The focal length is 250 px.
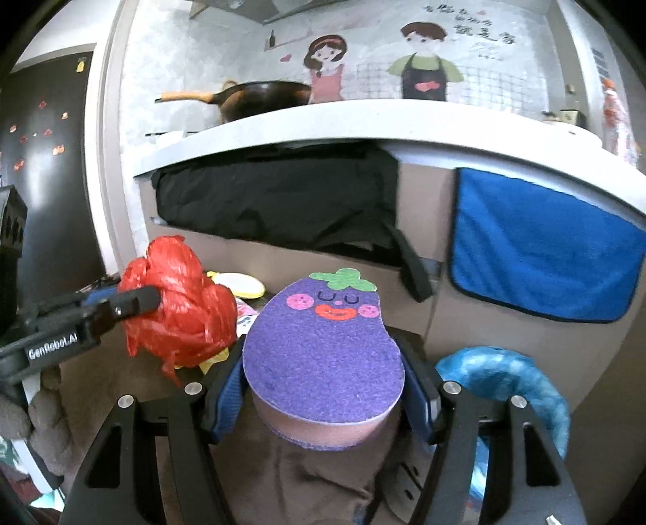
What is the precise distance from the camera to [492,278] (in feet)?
0.898

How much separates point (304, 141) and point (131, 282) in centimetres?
30.1

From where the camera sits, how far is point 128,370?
0.921 feet

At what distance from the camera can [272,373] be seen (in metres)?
0.087

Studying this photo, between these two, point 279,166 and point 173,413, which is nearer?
point 173,413

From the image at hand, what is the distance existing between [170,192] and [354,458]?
68.7 cm

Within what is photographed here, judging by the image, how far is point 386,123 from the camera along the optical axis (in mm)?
257

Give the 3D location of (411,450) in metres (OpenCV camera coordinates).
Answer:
(0.104, 0.205, 0.220)

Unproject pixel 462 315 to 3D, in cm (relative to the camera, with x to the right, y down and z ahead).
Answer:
(21.1, 6.3, 32.7)

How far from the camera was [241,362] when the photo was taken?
0.095 m

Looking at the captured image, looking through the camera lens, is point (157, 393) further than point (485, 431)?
Yes

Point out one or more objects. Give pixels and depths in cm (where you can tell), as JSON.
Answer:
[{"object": "purple eggplant-shaped sponge", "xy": [323, 355], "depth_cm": 9.5}, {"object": "dark fridge door", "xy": [45, 162]}]

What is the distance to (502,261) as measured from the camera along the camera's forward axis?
0.258 metres

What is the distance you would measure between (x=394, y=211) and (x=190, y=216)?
1.557 ft

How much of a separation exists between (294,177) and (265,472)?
0.396m

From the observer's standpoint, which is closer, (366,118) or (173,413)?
(173,413)

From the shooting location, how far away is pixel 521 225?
0.229 metres

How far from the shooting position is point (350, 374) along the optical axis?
3.45 inches
